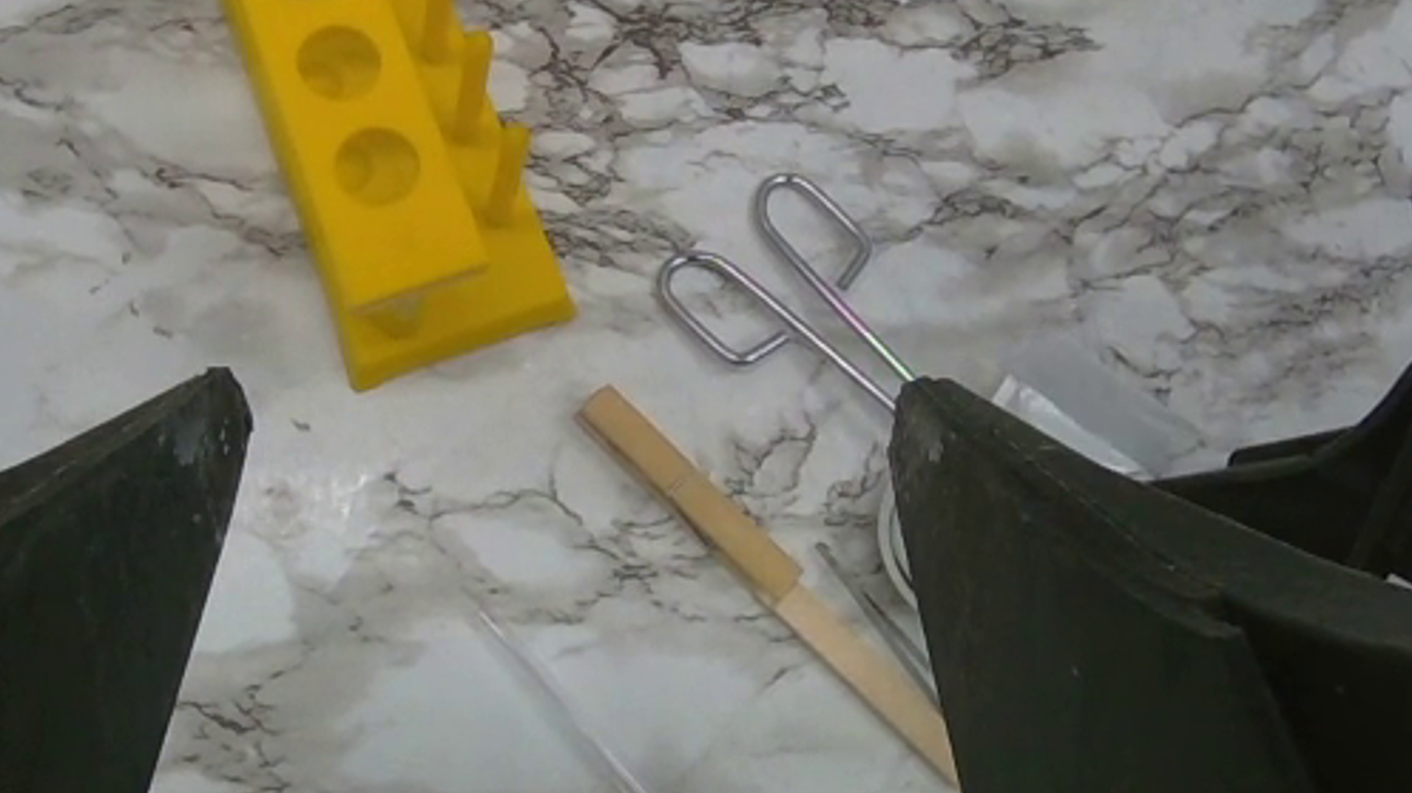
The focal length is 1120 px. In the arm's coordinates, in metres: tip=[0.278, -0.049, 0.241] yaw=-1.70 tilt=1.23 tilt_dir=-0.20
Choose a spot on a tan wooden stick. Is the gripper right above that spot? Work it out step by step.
Tan wooden stick: at (615, 422)
Spot straight below the gripper: (452, 559)
Offset right in the picture ≈ 0.049 m
Offset up in the picture ≈ 0.044 m
Picture right, in the arm's axes = (cos(yaw), sin(yaw)) = (cos(-1.70), sin(-1.70)) = (-0.129, -0.992)
Picture up, in the arm's axes = (-sin(yaw), cos(yaw)) = (0.992, -0.129)
Move = offset right · picture right + offset up · picture up = 0.049 · (-0.129, -0.992) + 0.044 · (0.992, -0.129) = (0.037, -0.054) m
Goal = tip + move = (0.278, -0.049) + (0.037, -0.054) = (0.315, -0.103) m
Length of the move = √(0.037² + (-0.054)²) = 0.065 m
Lined up (within 0.02 m)? 0.065 ≥ 0.02, so no
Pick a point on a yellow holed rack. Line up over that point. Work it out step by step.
Yellow holed rack: at (399, 154)
Spot straight below the gripper: (452, 559)
Offset right in the picture ≈ -0.026 m
Offset up in the picture ≈ 0.098 m
Picture right, in the arm's axes = (cos(yaw), sin(yaw)) = (cos(-1.70), sin(-1.70)) = (-0.129, -0.992)
Picture up, in the arm's axes = (-sin(yaw), cos(yaw)) = (0.992, -0.129)
Move = offset right · picture right + offset up · picture up = -0.026 · (-0.129, -0.992) + 0.098 · (0.992, -0.129) = (0.101, 0.013) m
Goal = tip + move = (0.278, -0.049) + (0.101, 0.013) = (0.379, -0.036) m
Length of the move = √(0.101² + 0.013²) = 0.102 m
Lined up to begin with (within 0.02 m)? 0.102 ≥ 0.02, so no
